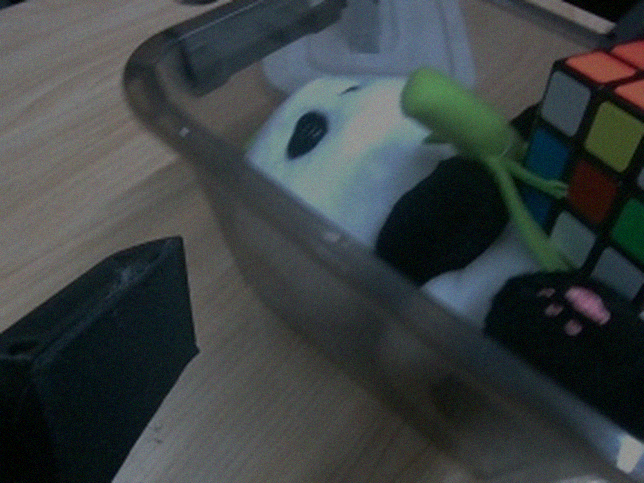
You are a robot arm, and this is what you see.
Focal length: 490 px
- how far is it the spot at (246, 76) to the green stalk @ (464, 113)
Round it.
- 0.12m
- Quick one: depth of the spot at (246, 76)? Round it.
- 0.23m
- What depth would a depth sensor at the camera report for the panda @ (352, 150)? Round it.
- 0.20m
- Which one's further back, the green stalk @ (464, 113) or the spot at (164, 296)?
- The green stalk @ (464, 113)
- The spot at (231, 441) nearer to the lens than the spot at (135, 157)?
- Yes
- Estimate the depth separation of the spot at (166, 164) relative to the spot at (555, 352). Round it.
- 0.22m
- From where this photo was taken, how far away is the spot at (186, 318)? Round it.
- 0.09m
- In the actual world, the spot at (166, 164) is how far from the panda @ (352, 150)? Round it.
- 0.18m
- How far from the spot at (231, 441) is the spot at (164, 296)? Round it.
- 0.16m
